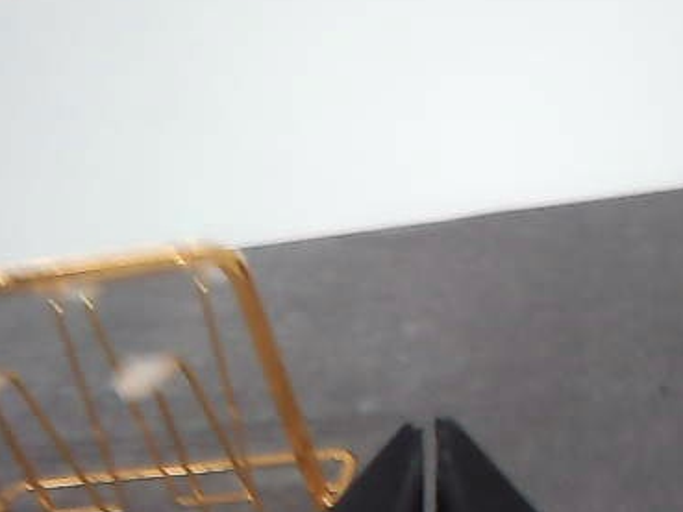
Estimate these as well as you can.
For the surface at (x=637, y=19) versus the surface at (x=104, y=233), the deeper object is the surface at (x=104, y=233).
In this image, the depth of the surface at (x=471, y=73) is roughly 28 inches.
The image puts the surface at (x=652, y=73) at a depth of 26 inches.
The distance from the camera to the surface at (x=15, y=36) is 31 inches.
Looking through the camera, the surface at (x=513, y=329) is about 23 inches away.
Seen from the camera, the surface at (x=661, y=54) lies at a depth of 26 inches.
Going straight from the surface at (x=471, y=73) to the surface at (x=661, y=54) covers 6 inches.
